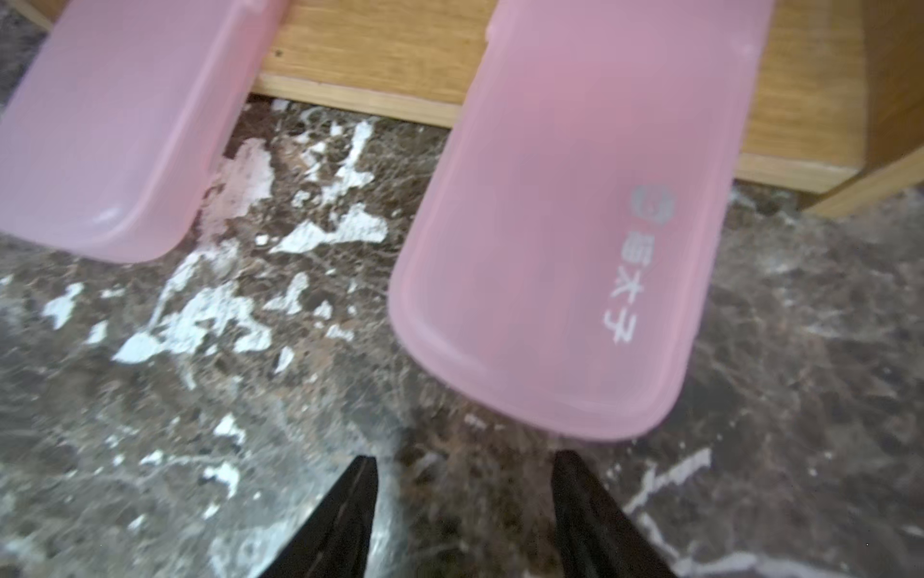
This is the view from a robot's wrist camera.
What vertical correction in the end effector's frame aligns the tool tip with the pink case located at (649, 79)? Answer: It's 0.097 m up in the gripper's frame.
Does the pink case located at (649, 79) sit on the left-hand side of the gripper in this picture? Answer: no
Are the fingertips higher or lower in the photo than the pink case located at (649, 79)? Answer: In the photo, the fingertips appear lower than the pink case located at (649, 79).
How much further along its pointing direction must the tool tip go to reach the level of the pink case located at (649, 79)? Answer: 0.046 m ahead.
